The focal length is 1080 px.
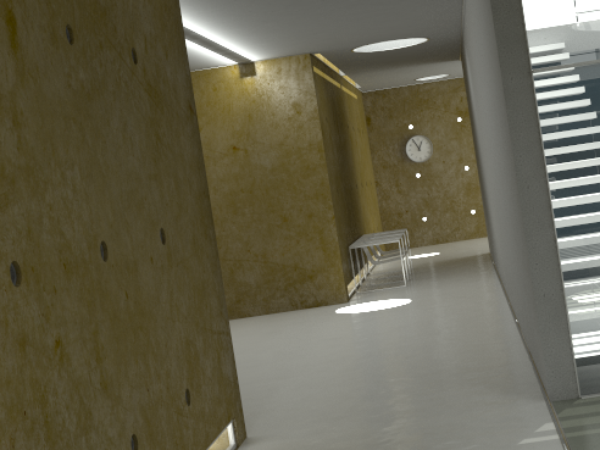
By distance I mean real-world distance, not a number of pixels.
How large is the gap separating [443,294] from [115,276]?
865cm

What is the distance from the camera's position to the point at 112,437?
486 centimetres

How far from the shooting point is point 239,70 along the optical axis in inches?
560

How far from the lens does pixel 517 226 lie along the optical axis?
7.57 meters

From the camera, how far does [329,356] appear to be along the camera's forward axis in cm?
1012

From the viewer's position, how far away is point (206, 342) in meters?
6.69

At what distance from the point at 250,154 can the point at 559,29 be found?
7916mm

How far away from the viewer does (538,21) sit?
6.72 meters

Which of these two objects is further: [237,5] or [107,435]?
[237,5]

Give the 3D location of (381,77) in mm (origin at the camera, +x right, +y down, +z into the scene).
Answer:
(1445, -2632, 19189)

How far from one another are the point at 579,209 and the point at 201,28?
17.4 feet

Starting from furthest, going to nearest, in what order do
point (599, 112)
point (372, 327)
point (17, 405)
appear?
point (372, 327), point (599, 112), point (17, 405)

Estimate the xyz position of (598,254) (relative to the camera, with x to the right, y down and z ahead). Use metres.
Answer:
(1.90, 0.19, 6.75)

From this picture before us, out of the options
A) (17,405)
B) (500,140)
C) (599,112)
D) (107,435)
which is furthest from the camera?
(500,140)

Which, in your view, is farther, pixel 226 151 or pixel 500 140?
pixel 226 151

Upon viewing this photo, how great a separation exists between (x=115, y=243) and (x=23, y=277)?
3.64 ft

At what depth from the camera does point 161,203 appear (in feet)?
20.2

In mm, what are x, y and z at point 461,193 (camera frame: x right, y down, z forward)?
(3280, -642, 21776)

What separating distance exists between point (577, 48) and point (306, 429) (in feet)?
10.1

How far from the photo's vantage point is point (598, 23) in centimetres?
667

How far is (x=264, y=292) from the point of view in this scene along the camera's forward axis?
14.4 meters

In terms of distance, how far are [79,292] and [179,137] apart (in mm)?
2219

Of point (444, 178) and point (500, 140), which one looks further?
point (444, 178)
